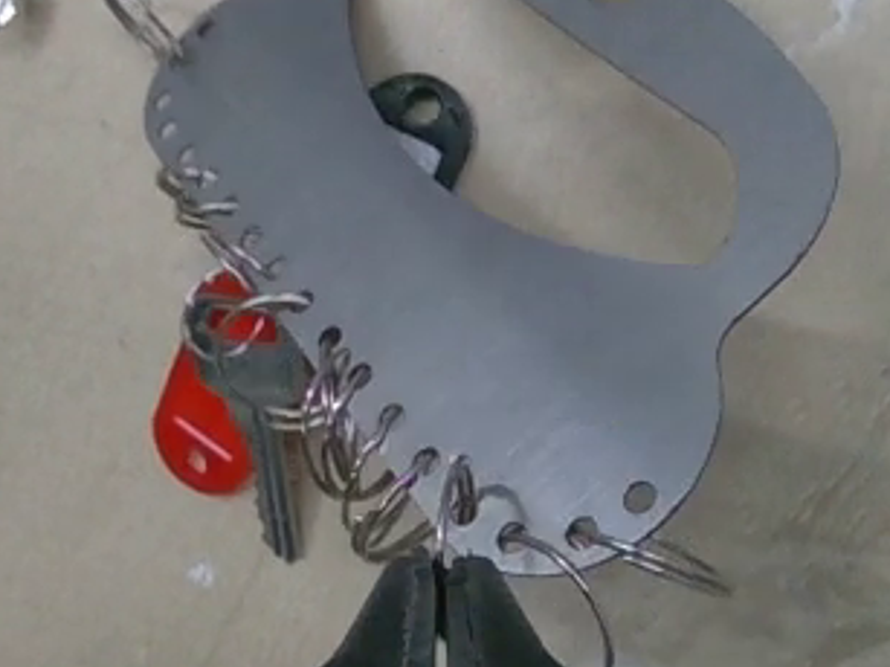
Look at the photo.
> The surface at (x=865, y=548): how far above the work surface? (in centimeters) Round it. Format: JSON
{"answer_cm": 0}
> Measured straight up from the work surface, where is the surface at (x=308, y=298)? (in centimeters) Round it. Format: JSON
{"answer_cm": 3}
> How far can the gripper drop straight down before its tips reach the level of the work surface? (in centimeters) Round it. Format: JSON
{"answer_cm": 8}
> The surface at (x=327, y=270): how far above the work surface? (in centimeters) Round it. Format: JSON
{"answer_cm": 3}
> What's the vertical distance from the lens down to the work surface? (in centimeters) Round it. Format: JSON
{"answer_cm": 22}
